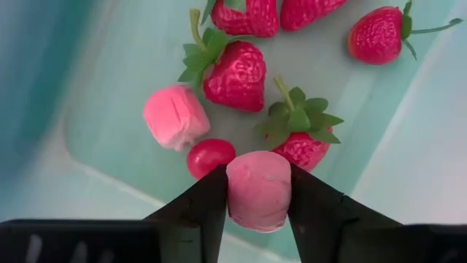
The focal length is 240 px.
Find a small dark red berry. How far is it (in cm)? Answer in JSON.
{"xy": [210, 156], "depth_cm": 11.3}
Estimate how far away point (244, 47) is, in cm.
11.1
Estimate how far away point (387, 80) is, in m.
0.133
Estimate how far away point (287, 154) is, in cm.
11.2
